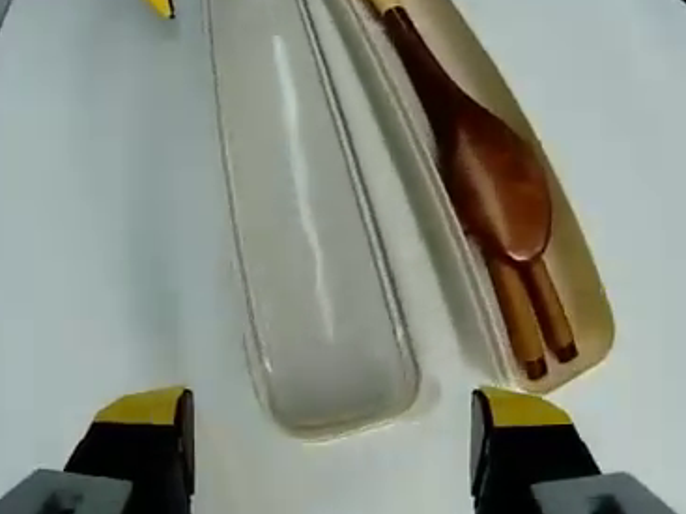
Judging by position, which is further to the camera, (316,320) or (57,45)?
(57,45)

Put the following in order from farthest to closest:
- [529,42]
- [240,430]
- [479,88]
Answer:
1. [529,42]
2. [479,88]
3. [240,430]

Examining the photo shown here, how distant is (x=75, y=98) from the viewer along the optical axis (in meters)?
0.154

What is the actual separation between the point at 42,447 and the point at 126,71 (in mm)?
180

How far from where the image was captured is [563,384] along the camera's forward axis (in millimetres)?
112

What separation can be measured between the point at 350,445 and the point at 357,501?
0.88 inches

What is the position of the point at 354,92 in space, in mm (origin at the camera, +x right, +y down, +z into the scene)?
(5, -71, 161)

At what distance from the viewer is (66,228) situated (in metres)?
0.137

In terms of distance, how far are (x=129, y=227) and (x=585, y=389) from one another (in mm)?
197

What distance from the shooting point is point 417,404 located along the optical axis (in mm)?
130

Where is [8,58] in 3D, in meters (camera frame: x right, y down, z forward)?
(-0.216, -0.123, 0.161)

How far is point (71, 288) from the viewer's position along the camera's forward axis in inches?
5.18

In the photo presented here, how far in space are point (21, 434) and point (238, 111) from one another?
6.81 inches

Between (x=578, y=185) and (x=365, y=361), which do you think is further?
(x=578, y=185)

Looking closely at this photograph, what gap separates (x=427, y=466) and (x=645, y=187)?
173 millimetres

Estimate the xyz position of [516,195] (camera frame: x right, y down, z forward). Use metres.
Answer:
(0.063, -0.021, 0.132)

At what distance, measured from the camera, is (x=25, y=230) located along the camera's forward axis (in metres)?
0.135

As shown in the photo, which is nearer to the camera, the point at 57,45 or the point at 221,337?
the point at 221,337

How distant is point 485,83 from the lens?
14.8 centimetres

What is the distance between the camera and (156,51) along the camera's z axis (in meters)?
0.164

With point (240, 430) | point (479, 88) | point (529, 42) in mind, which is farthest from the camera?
point (529, 42)

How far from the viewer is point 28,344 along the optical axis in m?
0.123

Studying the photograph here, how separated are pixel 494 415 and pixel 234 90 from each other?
6.25 inches
